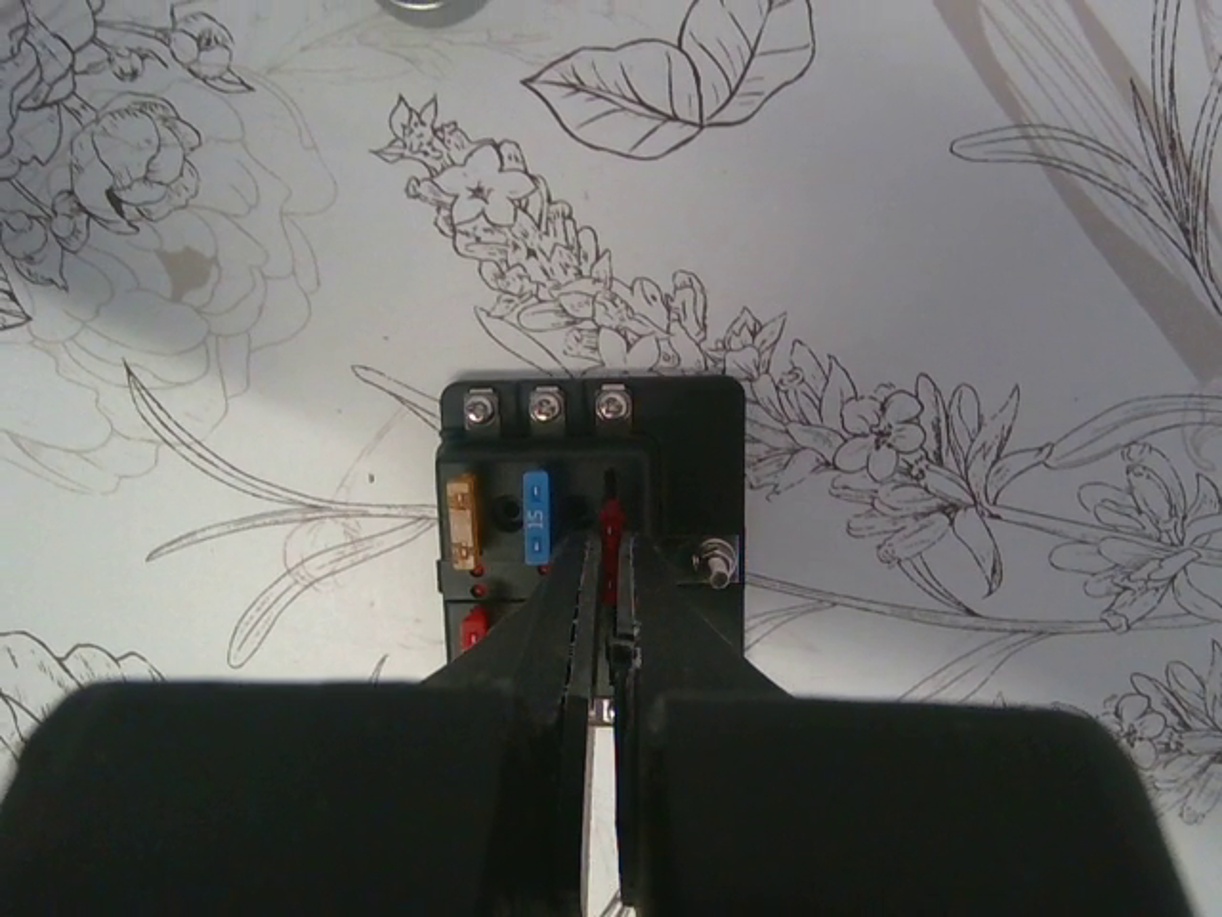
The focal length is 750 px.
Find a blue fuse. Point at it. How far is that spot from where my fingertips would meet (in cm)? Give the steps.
Where the fingertips would meet: pixel (588, 554), depth ≈ 14.9 cm
Blue fuse: pixel (537, 486), depth ≈ 16.0 cm
Forward = object depth − fingertip depth = 16.0 − 14.9 = 1.1 cm
Right of the fingertips ≈ -1.1 cm
Down from the fingertips ≈ -1.3 cm
Distance = √(forward² + right² + down²) = √(1.1² + (-1.1)² + (-1.3)²) = 2.0 cm
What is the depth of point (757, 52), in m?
0.165
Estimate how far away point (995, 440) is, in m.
0.177
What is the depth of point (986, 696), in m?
0.187
